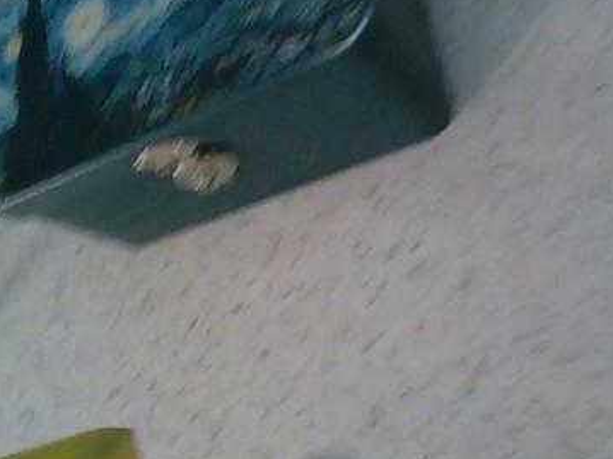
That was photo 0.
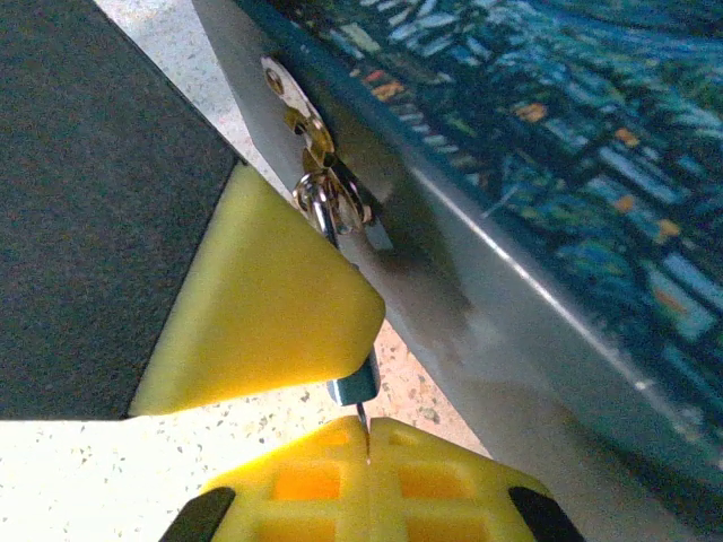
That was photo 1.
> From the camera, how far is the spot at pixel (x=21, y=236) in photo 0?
I'd say 368 mm.
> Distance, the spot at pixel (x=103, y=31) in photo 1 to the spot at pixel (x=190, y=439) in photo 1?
Looks like 151 mm.
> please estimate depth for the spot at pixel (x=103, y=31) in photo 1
The spot at pixel (x=103, y=31) in photo 1 sits about 45 mm away.
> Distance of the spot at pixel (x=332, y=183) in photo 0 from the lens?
The camera is 272 mm from the spot at pixel (x=332, y=183) in photo 0.
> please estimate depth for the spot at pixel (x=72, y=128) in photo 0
About 244 mm from the camera.
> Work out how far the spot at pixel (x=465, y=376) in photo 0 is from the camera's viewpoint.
223 mm from the camera.
